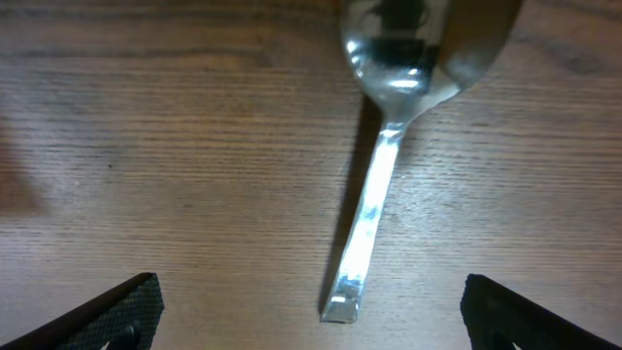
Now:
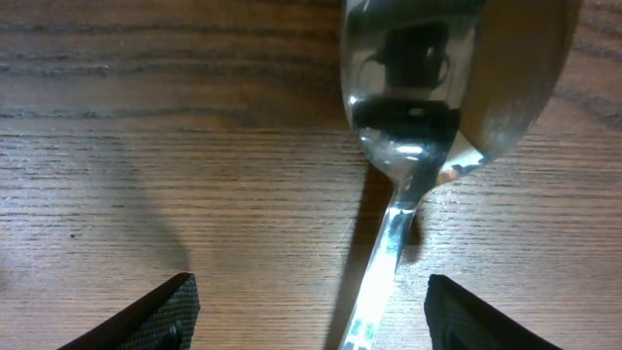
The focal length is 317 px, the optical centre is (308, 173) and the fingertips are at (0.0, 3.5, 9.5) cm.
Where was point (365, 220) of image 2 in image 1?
[360, 154]
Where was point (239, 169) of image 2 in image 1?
[254, 106]
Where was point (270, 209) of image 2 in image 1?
[279, 143]
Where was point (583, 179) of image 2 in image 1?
[549, 119]
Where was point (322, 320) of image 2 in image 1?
[322, 250]
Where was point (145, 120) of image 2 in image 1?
[174, 59]
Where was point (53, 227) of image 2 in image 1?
[94, 158]
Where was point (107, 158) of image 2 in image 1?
[143, 95]
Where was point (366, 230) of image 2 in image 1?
[361, 164]
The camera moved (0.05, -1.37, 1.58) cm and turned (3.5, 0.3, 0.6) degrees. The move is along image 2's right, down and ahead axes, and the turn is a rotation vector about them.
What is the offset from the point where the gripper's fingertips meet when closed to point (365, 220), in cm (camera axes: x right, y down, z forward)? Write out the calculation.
Match in image 1: (360, 154)
Lens distortion: small
Corrected for the turn = (360, 154) rotated by (-3.5, -0.3, -0.6) degrees = (358, 173)
Parallax in y = 173 − 220 = -47 px
Pixels from centre = 173 − 173 = 0 px
Depth = (focal length × move down − pixels from centre × move ahead) / parallax = (317 × (-1.37) − 0 × 1.58) / (-47) = (-434.29 − 0) / (-47) = -434.29 / (-47) = 9.2 cm
Right of the camera = (x − centre x) × depth / focal length = (365 − 308) × 9.2 / 317 = 1.7 cm
Down from the camera = (y − centre y) × depth / focal length = (220 − 173) × 9.2 / 317 = 1.4 cm
From the fingertips = (right, down, depth) − fingertips = (1.7, 1.4, 9.2) − (0.0, 3.5, 9.5) = (1.7, -2.1, -0.3) cm
Would the fingertips close on that exact spot? no
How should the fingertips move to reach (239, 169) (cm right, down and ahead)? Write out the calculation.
Match in image 1: (254, 106)
Lens distortion: small
Corrected for the turn = (254, 106) rotated by (-3.5, -0.3, -0.6) degrees = (252, 127)
Parallax in y = 127 − 169 = -42 px
Pixels from centre = 127 − 173 = -46 px
Depth = (focal length × move down − pixels from centre × move ahead) / parallax = (317 × (-1.37) − (-46) × 1.58) / (-42) = (-434.29 − (-72.68)) / (-42) = -361.61 / (-42) = 8.6 cm
Right of the camera = (x − centre x) × depth / focal length = (239 − 308) × 8.6 / 317 = -1.9 cm
Down from the camera = (y − centre y) × depth / focal length = (169 − 173) × 8.6 / 317 = -0.1 cm
From the fingertips = (right, down, depth) − fingertips = (-1.9, -0.1, 8.6) − (0.0, 3.5, 9.5) = (-1.9, -3.6, -0.9) cm
Would the fingertips close on that exact spot? no
